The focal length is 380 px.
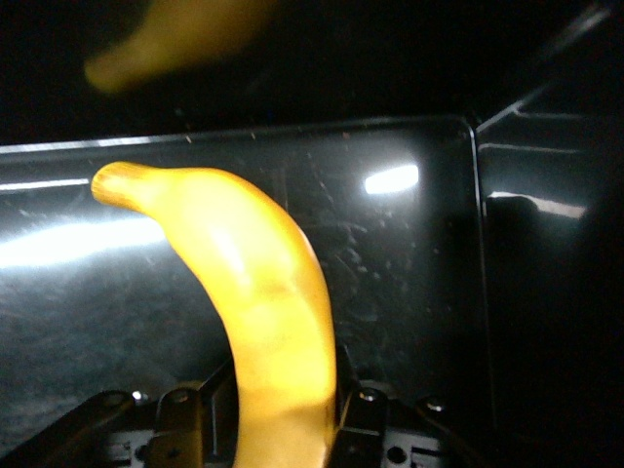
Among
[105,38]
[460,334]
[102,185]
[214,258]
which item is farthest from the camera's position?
[460,334]

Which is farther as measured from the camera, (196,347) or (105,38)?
(196,347)

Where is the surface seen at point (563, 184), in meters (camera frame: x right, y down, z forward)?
(0.080, -0.017, 0.121)

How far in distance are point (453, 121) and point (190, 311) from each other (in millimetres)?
135

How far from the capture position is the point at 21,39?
0.298 ft

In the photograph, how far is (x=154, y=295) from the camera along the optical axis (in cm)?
15.4

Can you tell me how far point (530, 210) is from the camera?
134mm

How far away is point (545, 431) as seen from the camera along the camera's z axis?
0.454 ft

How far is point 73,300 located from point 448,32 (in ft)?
0.543

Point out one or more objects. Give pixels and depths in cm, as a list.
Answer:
- box [409,283]: 15.8 cm
- banana [263,322]: 11.6 cm

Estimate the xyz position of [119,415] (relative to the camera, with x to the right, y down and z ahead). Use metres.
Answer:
(-0.055, 0.050, 0.105)

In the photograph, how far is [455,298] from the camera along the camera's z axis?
0.521ft

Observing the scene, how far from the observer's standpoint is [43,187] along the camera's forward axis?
152mm

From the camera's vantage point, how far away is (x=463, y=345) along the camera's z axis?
0.522ft

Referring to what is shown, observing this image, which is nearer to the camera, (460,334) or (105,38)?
(105,38)

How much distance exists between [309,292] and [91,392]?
10.6 cm

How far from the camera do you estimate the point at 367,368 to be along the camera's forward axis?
157mm
